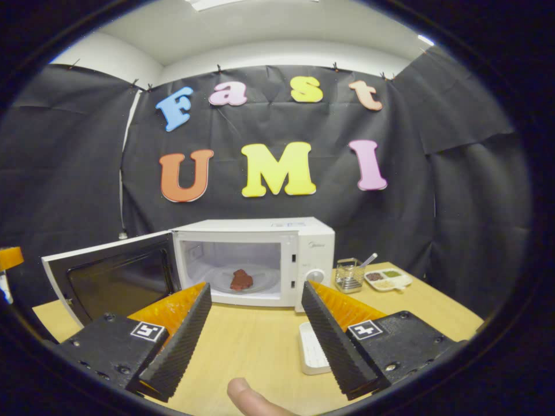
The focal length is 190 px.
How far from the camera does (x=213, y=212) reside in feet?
2.77

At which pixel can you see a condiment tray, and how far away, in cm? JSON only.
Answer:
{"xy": [385, 278], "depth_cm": 55.5}

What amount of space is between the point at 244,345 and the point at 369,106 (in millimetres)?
1299

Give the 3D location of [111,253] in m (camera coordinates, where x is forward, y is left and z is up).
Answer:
(0.250, 0.328, -0.106)

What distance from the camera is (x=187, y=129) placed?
836 mm

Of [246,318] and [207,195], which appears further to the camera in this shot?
[207,195]

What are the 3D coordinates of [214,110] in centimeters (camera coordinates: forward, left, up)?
(86.3, 32.7, 62.6)

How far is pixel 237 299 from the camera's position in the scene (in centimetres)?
45.2

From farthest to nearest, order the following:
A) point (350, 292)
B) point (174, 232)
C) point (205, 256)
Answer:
point (205, 256) → point (350, 292) → point (174, 232)

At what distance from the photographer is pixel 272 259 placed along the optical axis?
73.2cm

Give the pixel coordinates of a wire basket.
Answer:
(349, 277)

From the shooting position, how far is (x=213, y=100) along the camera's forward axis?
84.8 cm

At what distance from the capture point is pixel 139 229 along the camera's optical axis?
2.620 feet

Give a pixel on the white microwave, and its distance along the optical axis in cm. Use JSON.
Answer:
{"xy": [252, 234], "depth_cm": 44.3}

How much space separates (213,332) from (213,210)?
0.64 meters

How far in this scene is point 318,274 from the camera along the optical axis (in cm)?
40.0

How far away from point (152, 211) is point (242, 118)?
0.74 metres

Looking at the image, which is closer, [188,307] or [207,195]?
[188,307]

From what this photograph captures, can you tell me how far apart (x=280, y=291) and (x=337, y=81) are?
129.1 centimetres

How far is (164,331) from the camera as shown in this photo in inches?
2.32
